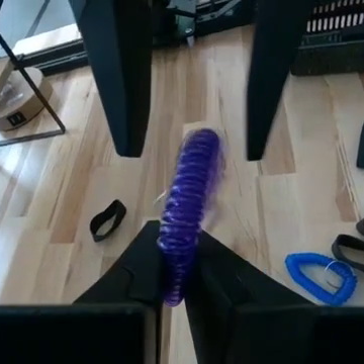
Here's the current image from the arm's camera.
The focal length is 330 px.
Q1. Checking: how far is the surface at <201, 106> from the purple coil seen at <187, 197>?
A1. 16.2 inches.

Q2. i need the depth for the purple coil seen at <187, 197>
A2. 3.4 inches.

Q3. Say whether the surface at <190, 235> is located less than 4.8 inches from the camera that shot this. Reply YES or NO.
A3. YES.

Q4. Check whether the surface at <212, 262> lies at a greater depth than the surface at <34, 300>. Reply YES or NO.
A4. NO.

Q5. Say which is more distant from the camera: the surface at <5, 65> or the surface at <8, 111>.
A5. The surface at <8, 111>.

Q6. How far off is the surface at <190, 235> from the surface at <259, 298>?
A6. 1.0 inches.

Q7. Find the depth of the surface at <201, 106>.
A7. 18.9 inches.

